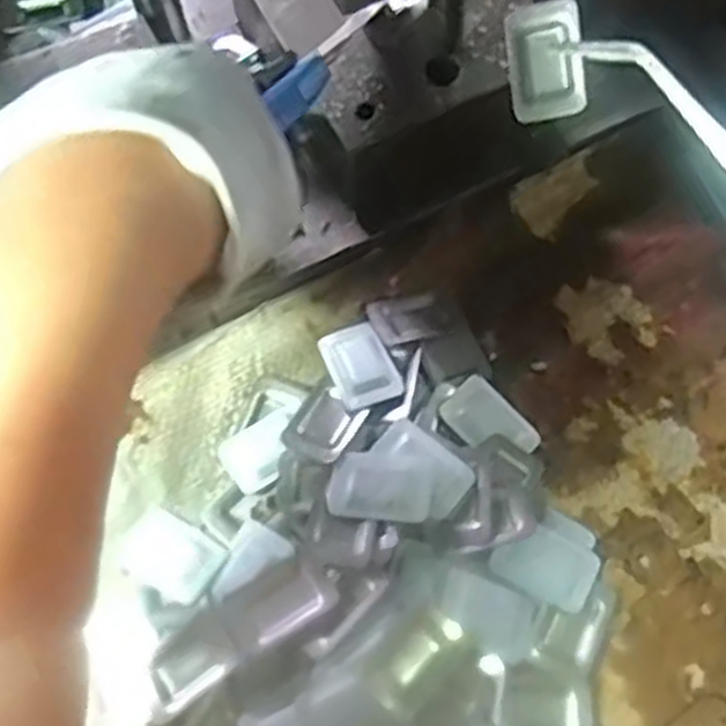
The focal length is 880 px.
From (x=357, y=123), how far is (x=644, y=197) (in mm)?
135

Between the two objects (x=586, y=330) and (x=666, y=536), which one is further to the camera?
(x=586, y=330)

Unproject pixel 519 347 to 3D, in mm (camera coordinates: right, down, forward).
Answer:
(68, -6, 380)

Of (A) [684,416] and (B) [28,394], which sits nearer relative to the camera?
(B) [28,394]

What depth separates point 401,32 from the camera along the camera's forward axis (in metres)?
0.363

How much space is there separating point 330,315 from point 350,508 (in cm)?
9.1

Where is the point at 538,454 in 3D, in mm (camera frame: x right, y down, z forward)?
(73, 39, 361)

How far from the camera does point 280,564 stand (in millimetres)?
328

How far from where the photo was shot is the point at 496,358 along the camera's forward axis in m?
0.378

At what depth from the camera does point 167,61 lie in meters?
0.245

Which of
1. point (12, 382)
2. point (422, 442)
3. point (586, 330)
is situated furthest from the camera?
point (586, 330)

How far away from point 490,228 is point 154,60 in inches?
7.29

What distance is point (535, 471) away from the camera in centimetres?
35.0

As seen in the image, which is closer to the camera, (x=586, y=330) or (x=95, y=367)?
(x=95, y=367)

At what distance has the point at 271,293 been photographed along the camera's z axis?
379mm

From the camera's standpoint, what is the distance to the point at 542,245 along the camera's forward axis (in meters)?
0.395

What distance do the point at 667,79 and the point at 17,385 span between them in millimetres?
238

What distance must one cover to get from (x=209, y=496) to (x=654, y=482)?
183 mm

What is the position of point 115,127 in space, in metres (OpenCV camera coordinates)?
(-0.055, -0.052, 0.204)

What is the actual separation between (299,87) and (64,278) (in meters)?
0.148

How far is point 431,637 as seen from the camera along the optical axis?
0.313 meters

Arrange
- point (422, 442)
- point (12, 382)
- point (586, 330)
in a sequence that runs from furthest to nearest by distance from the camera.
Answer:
point (586, 330), point (422, 442), point (12, 382)

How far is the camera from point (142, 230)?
201mm
